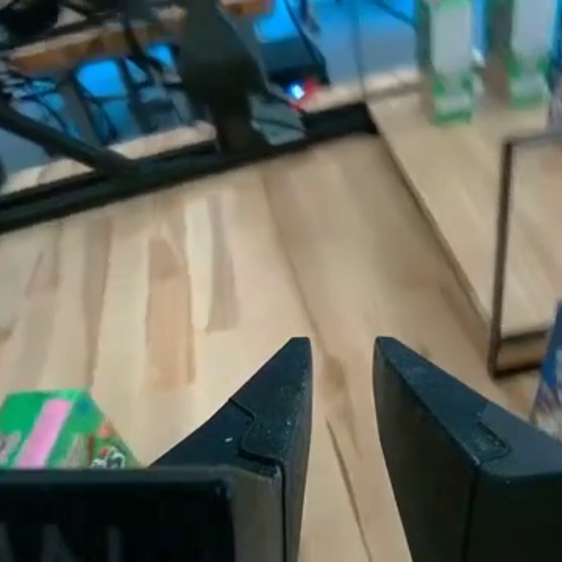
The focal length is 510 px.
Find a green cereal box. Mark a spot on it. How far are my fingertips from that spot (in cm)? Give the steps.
Where the fingertips would meet: at (355, 364), depth ≈ 10.9 cm
Green cereal box: at (448, 36), depth ≈ 48.9 cm
Ahead = object depth - fingertip depth = 48.9 - 10.9 = 38.0 cm
Right of the fingertips ≈ 12.7 cm
Down from the fingertips ≈ -24.9 cm
Total distance = √(ahead² + right² + down²) = √(38.0² + 12.7² + (-24.9)²) = 47.2 cm
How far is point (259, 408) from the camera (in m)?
0.07
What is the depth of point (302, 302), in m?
0.45
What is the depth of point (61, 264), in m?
0.56
